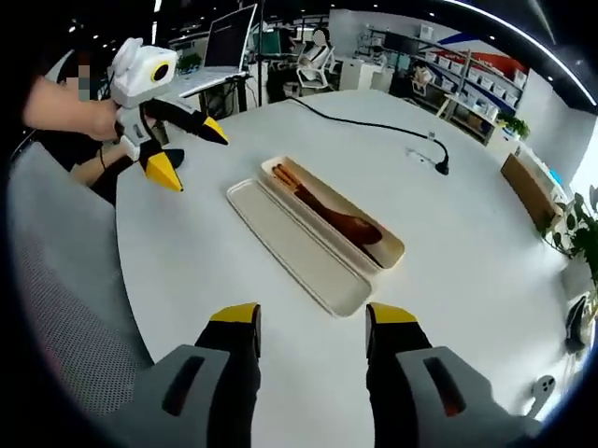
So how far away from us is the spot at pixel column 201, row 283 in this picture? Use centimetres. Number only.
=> 19.3
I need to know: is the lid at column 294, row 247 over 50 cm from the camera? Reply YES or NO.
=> NO
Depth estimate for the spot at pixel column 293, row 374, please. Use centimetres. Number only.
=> 14.2
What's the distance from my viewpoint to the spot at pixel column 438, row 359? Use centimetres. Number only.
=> 4.6
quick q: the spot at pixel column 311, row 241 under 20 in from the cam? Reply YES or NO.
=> YES
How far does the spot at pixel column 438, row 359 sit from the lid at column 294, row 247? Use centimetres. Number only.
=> 19.9
